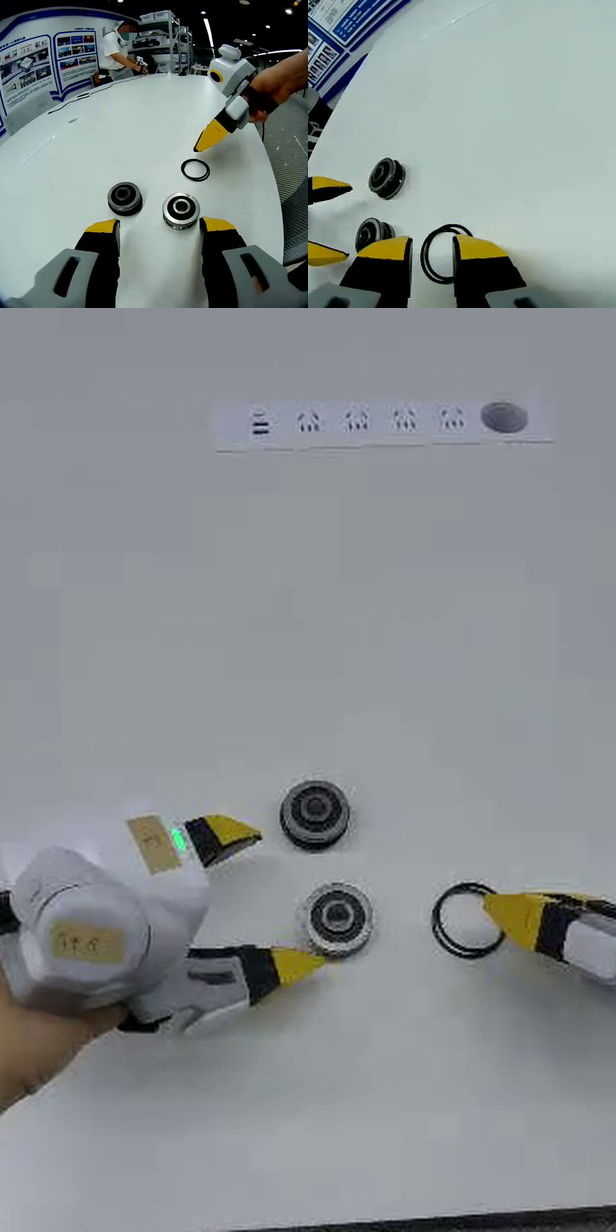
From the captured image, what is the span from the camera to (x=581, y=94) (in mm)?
145

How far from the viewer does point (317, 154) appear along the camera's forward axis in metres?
0.513

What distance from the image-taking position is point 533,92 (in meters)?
0.175

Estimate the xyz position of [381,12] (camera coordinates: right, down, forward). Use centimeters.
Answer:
(-84.7, -155.7, 185.1)

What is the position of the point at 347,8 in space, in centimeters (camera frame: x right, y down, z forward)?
(-124.4, -164.6, 174.4)

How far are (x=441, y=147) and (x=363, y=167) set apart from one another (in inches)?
5.71

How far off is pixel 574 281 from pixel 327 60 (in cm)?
332.1

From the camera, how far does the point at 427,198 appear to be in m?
0.187

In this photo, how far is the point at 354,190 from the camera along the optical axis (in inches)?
10.68

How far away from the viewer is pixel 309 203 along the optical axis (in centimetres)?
20.5

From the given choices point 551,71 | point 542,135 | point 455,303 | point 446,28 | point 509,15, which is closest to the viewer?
point 455,303

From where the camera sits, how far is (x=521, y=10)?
25.8cm

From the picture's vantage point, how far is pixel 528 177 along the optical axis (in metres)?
0.143

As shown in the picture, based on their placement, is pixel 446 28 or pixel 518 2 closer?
pixel 518 2

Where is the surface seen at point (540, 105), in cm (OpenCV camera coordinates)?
(6.6, -3.8, 16.4)

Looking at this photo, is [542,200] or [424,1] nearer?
[542,200]

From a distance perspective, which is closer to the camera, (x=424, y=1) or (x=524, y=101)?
(x=524, y=101)

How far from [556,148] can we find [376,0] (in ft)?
8.021

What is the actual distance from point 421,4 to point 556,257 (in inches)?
41.39

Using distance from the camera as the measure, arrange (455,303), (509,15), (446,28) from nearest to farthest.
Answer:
(455,303), (509,15), (446,28)

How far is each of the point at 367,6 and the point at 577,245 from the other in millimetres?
2581

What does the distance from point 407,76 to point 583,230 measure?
14.54 inches

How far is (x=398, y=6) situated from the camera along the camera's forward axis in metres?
1.806
